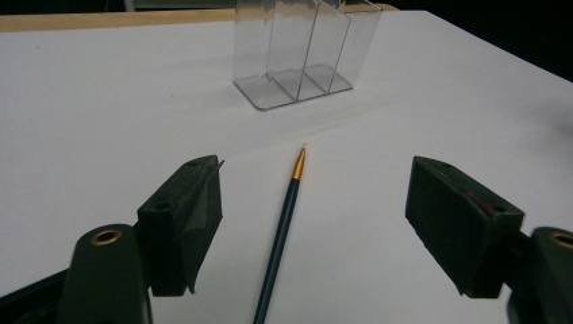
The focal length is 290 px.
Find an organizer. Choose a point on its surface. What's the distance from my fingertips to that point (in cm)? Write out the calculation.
Where the fingertips would meet: at (311, 181), depth ≈ 11.4 cm
Organizer: at (303, 38), depth ≈ 24.2 cm
Forward = object depth - fingertip depth = 24.2 - 11.4 = 12.8 cm
Right of the fingertips ≈ 0.4 cm
Down from the fingertips ≈ -11.0 cm
Distance = √(forward² + right² + down²) = √(12.8² + 0.4² + (-11.0)²) = 16.9 cm
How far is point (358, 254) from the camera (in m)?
0.184
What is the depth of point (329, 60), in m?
0.277
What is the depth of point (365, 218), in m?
0.205
